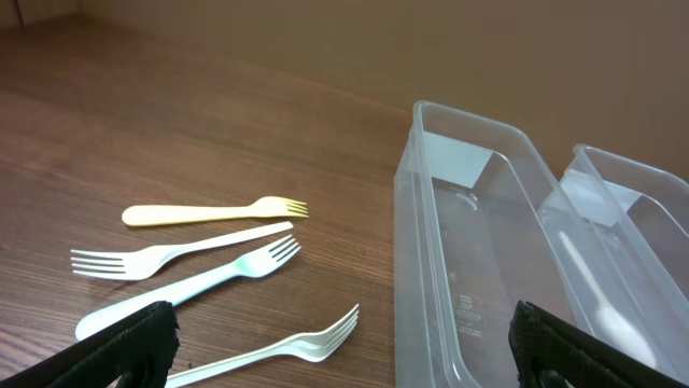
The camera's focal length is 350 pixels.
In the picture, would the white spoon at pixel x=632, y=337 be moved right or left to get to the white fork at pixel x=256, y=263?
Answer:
left
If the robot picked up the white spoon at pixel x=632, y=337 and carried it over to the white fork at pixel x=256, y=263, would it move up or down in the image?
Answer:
up
